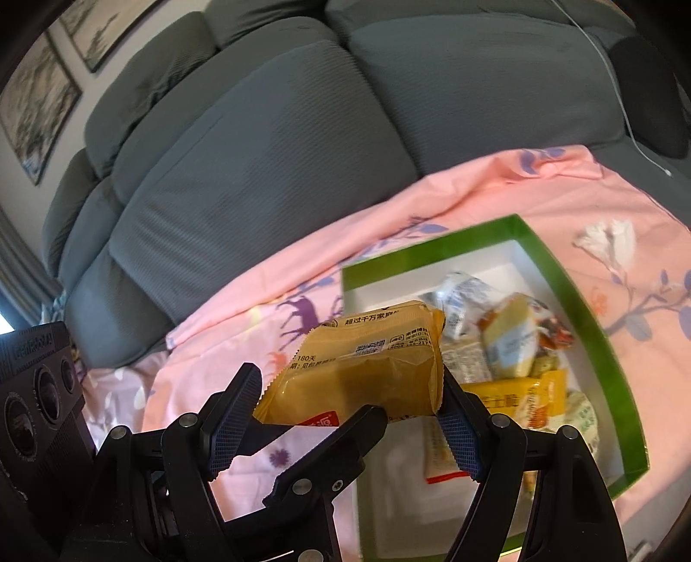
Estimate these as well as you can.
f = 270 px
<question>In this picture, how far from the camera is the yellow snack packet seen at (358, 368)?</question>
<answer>~10.2 cm</answer>
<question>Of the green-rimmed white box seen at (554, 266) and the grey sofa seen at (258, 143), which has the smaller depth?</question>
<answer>the green-rimmed white box</answer>
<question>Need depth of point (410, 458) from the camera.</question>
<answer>~19.4 cm</answer>
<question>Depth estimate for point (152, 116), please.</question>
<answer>~41.5 cm</answer>
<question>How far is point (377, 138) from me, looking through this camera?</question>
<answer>~39.0 cm</answer>
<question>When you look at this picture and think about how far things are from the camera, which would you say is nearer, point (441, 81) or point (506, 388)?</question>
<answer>point (506, 388)</answer>
